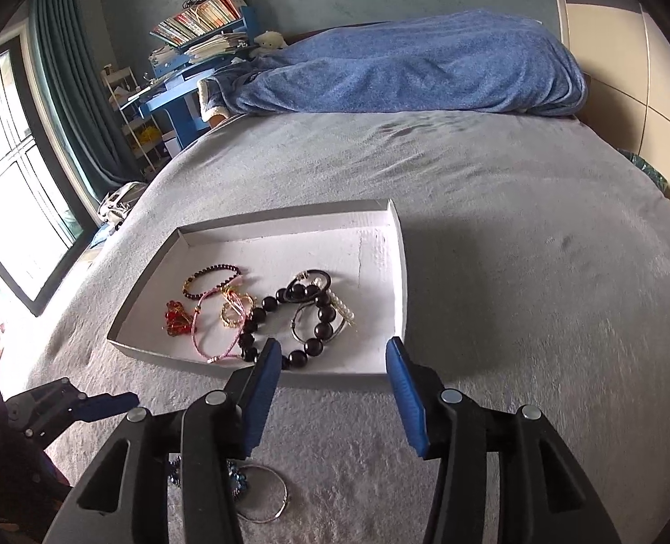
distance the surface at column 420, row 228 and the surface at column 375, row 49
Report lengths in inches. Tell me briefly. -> It comes to 35.8 inches.
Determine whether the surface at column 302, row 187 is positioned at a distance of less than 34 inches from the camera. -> yes
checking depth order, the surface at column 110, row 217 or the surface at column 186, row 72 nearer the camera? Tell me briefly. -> The surface at column 186, row 72, it seems.
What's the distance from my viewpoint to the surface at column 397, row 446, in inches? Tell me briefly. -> The depth is 6.0 inches.
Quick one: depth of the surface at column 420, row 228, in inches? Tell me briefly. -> I'd estimate 11.8 inches.
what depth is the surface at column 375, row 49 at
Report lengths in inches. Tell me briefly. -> About 30.3 inches from the camera.
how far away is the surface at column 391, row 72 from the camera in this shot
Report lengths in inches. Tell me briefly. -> 27.2 inches or so.
